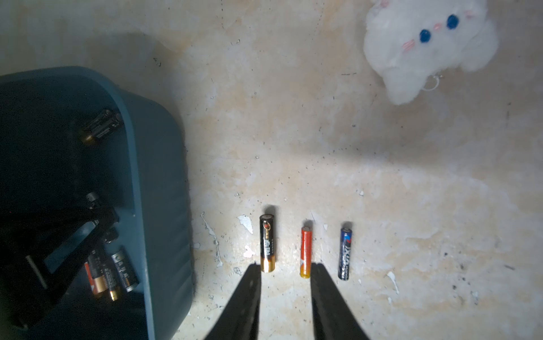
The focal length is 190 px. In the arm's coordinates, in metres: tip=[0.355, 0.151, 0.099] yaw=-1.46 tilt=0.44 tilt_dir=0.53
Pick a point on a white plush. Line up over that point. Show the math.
White plush: pixel (426, 44)
Going straight down, the gripper lands at: (299, 218)
Offset right in the image ≈ 0.081 m
Offset up in the image ≈ 0.122 m
Image right, in the arm's axes = (cos(yaw), sin(yaw)) = (cos(-1.46), sin(-1.46)) = (0.111, -0.994)
Image up, in the arm's axes = (-sin(yaw), cos(yaw)) = (0.994, 0.111)
Move = offset right · image right + offset up · image up = 0.081 · (0.111, -0.994) + 0.122 · (0.994, 0.111) = (0.130, -0.067) m
New position = tip + move = (0.355, 0.151) + (0.130, -0.067) = (0.485, 0.084) m
Distance to move = √(0.130² + (-0.067)²) = 0.146 m
Already lined up (within 0.02 m)? 0.146 ≥ 0.02, so no
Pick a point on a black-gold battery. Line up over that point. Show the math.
Black-gold battery: pixel (267, 247)
Going straight down, the gripper lands at: (299, 218)
Offset right in the image ≈ -0.027 m
Offset up in the image ≈ -0.022 m
Image right, in the arm's axes = (cos(yaw), sin(yaw)) = (cos(-1.46), sin(-1.46)) = (0.111, -0.994)
Image up, in the arm's axes = (-sin(yaw), cos(yaw)) = (0.994, 0.111)
Move = offset right · image right + offset up · image up = -0.027 · (0.111, -0.994) + (-0.022) · (0.994, 0.111) = (-0.025, 0.024) m
New position = tip + move = (0.355, 0.151) + (-0.025, 0.024) = (0.330, 0.175) m
Distance to move = √((-0.025)² + 0.024²) = 0.035 m
Already lined up (within 0.02 m)? 0.035 ≥ 0.02, so no
